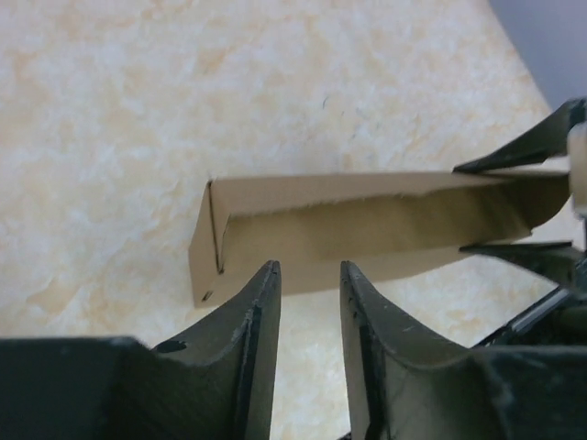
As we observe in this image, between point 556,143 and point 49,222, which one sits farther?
point 49,222

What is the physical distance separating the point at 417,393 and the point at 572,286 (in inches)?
8.13

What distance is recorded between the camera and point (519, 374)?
0.101ft

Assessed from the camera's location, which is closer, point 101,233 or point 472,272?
point 101,233

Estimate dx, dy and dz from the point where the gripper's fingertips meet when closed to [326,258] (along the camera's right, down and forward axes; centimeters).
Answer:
(1.6, 0.6, 11.0)

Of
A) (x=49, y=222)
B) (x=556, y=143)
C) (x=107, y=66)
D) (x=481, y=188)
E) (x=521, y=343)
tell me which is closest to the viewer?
(x=556, y=143)

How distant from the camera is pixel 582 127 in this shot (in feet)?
0.515

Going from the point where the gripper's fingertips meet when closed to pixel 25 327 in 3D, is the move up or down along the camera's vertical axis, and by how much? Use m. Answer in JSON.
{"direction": "down", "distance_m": 0.074}

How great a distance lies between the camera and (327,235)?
0.261m

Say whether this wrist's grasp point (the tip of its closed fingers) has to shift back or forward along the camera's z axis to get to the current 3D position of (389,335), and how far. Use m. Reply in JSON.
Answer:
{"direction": "back", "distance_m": 0.069}

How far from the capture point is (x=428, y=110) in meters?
0.573

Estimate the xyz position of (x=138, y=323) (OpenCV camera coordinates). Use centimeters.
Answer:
(-14.6, 9.7, 37.8)

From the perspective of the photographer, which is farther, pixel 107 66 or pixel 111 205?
pixel 107 66

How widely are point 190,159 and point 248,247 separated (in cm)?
23.3

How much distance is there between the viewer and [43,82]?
16.42 inches

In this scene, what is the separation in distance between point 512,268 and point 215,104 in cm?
45.0

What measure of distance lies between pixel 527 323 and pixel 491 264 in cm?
9.0

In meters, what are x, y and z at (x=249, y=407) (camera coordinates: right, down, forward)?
(-0.008, 0.036, 0.076)

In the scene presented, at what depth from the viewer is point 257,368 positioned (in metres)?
0.085

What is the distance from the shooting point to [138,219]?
406 millimetres

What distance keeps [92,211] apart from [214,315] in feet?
1.153

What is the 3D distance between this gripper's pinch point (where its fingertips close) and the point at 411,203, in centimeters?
16.0

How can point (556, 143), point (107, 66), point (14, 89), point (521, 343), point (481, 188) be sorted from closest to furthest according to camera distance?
1. point (556, 143)
2. point (481, 188)
3. point (14, 89)
4. point (107, 66)
5. point (521, 343)

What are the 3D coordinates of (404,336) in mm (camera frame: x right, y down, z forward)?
(22, 23, 78)

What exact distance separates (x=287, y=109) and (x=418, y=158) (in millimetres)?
193

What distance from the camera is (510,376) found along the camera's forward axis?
0.101 ft

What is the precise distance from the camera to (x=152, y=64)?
460 mm
